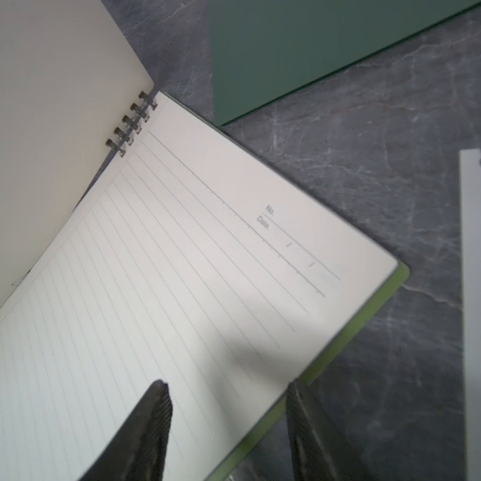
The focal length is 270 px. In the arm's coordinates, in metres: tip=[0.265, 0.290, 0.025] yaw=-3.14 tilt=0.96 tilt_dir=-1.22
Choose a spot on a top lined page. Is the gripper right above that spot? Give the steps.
Top lined page: at (199, 279)
Going straight down, the gripper lands at: (245, 391)
Gap right in the image ≈ -0.021 m
Gap up in the image ≈ 0.044 m
Image right, in the arm's axes = (cos(yaw), sin(yaw)) = (cos(-3.14), sin(-3.14)) = (-1.000, -0.002)
Image up, in the arm's axes = (-sin(yaw), cos(yaw)) = (0.002, -1.000)
Move = gap right · image right + gap up · image up = -0.021 · (-1.000, -0.002) + 0.044 · (0.002, -1.000) = (0.021, -0.044) m
New position = tip + move = (0.265, 0.290) + (0.021, -0.044) = (0.286, 0.246) m
Length of the move = √(0.021² + (-0.044)²) = 0.049 m
Lined up (within 0.02 m)? 0.049 ≥ 0.02, so no
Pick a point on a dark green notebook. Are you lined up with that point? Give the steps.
Dark green notebook: at (279, 42)
Going straight down, the gripper lands at: (245, 391)
Gap right in the image ≈ 0.028 m
Gap up in the image ≈ 0.169 m
Image right, in the arm's axes = (cos(yaw), sin(yaw)) = (cos(-3.14), sin(-3.14)) = (-1.000, -0.002)
Image up, in the arm's axes = (-sin(yaw), cos(yaw)) = (0.002, -1.000)
Move = gap right · image right + gap up · image up = 0.028 · (-1.000, -0.002) + 0.169 · (0.002, -1.000) = (-0.028, -0.169) m
New position = tip + move = (0.265, 0.290) + (-0.028, -0.169) = (0.237, 0.121) m
Length of the move = √((-0.028)² + (-0.169)²) = 0.171 m
Lined up (within 0.02 m)? 0.171 ≥ 0.02, so no
